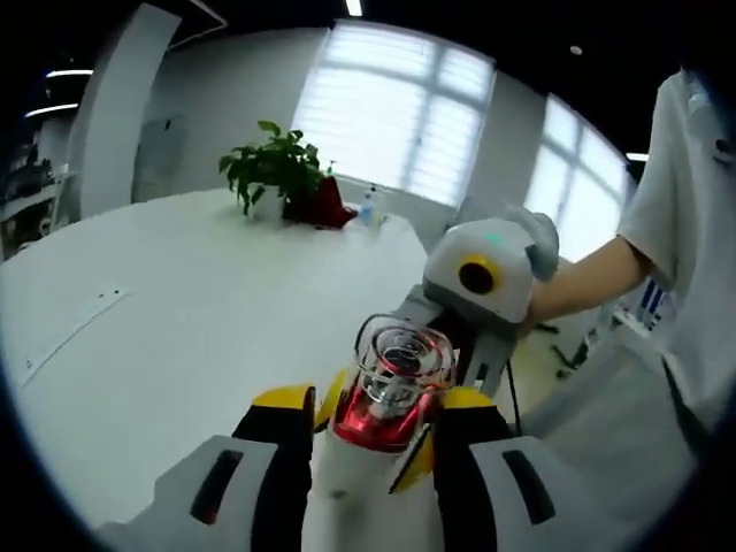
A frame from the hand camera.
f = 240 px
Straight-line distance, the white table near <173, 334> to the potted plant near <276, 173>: 0.58 meters.
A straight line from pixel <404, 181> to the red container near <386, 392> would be 2.31 meters long.
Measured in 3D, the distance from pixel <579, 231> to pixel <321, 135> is 3.16 meters.
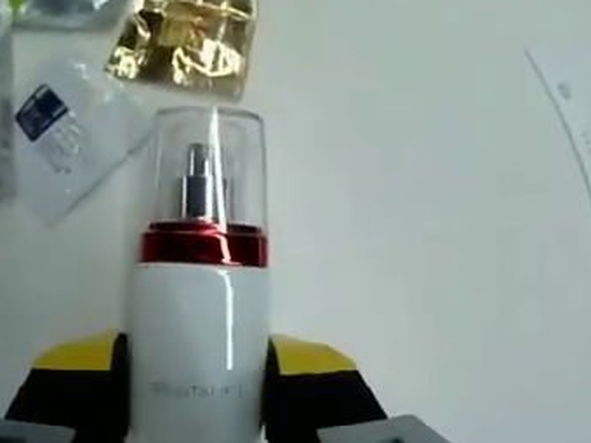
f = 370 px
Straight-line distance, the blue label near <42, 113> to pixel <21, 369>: 0.11 meters.
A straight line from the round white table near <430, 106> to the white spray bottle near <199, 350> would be 0.16 meters long.
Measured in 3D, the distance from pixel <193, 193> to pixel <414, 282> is 0.10 meters.
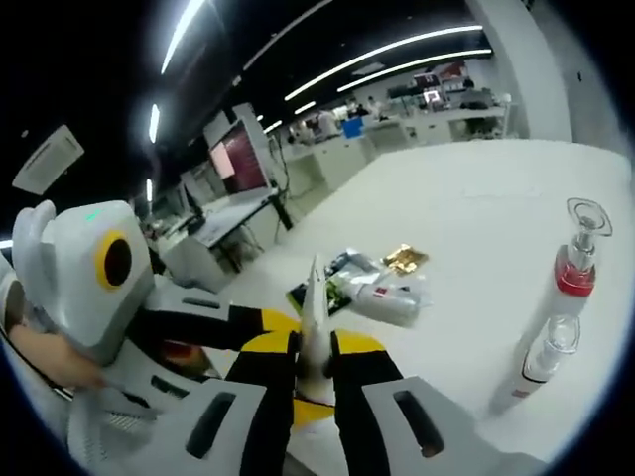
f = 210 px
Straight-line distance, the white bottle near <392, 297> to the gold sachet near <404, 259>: 0.11 meters.
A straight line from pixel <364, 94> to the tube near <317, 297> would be 5.73 meters long.
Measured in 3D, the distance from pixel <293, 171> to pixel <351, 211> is 2.97 meters.
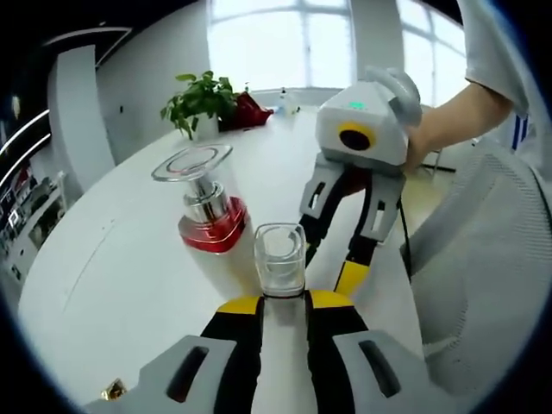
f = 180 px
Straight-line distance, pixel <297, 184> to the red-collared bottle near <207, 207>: 0.30 meters.
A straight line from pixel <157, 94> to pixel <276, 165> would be 2.64 meters long.
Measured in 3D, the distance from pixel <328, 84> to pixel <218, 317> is 2.39 meters.
